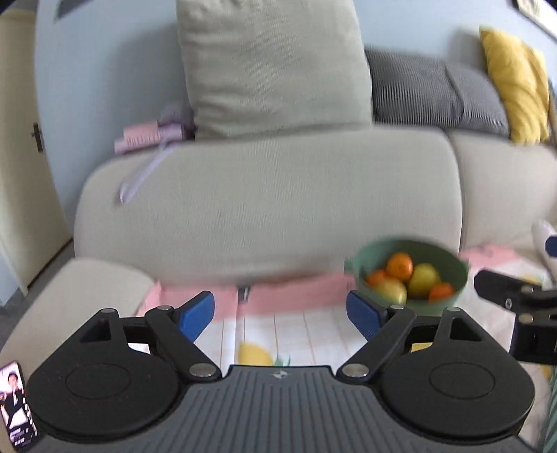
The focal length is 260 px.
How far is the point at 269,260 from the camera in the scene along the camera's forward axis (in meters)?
0.526

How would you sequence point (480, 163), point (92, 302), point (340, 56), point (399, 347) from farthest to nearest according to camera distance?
point (480, 163) > point (340, 56) > point (92, 302) > point (399, 347)

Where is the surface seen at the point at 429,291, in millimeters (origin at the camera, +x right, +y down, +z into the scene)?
(245, 99, 368)

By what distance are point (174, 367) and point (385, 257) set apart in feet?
1.527

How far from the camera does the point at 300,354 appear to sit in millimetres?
346

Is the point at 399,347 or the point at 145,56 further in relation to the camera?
the point at 145,56

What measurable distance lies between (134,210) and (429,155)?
2.253 feet

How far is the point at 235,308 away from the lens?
44.0cm

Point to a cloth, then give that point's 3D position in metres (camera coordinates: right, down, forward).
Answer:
(306, 324), at (0.042, 0.150, 0.398)

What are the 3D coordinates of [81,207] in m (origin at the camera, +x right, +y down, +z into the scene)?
(-0.490, -0.059, 0.500)

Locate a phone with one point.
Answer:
(15,404)

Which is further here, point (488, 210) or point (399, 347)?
point (488, 210)

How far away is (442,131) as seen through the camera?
1.829ft

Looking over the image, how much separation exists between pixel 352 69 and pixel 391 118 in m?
0.155

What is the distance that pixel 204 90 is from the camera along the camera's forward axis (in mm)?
491

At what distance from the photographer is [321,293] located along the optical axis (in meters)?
0.464

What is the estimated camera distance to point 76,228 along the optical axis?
0.505m

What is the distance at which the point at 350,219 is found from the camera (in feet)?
1.707

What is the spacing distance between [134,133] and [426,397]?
717mm
